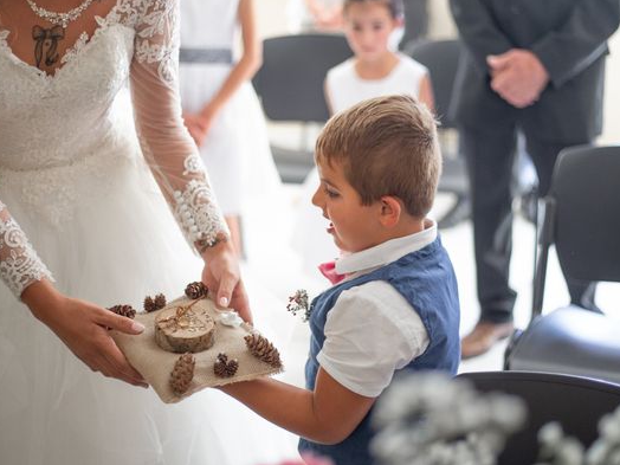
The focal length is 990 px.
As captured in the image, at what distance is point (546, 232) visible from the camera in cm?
267

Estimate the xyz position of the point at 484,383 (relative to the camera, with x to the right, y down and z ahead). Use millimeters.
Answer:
(250, 217, 1421)

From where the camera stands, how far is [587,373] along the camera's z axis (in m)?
2.36

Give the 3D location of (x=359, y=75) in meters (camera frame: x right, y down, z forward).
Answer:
(0.20, -0.64, 4.03)

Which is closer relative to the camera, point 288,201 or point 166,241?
point 166,241

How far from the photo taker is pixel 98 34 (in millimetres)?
1927

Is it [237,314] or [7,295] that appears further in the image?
[7,295]

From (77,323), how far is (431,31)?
4.96 metres

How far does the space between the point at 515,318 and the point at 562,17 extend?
1.30m

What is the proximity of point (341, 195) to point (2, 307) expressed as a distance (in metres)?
0.84

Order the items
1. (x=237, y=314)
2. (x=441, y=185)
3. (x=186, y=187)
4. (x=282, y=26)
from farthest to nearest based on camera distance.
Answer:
(x=282, y=26) > (x=441, y=185) > (x=186, y=187) > (x=237, y=314)

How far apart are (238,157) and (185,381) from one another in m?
2.55

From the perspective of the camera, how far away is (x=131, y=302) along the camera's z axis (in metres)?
2.06

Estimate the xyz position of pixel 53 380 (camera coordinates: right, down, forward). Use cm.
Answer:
(-50, 29, 196)

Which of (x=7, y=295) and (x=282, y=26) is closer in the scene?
(x=7, y=295)

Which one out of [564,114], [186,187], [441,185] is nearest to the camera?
[186,187]

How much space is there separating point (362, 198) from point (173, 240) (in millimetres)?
775

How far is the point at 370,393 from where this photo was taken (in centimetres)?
148

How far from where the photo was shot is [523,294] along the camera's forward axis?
431 cm

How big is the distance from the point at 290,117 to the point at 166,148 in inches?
106

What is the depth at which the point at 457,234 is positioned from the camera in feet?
16.3

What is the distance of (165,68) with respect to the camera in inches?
78.9

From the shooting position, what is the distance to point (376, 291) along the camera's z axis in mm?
1486
